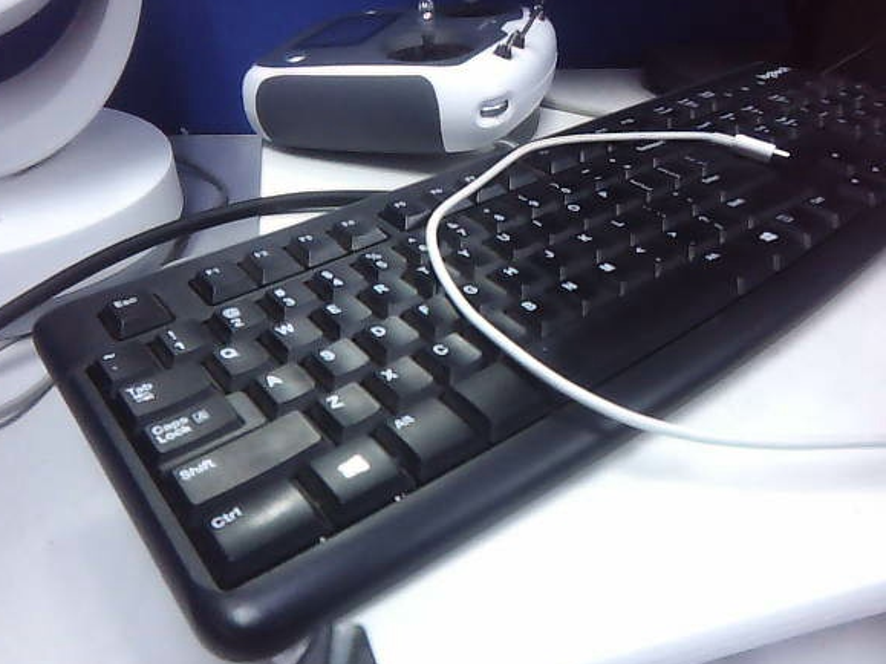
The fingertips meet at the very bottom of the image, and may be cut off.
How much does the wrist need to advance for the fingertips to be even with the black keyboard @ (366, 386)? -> The black keyboard @ (366, 386): 10.5 centimetres.
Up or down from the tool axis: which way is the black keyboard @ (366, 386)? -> Go down.
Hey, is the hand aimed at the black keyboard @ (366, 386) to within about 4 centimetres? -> yes
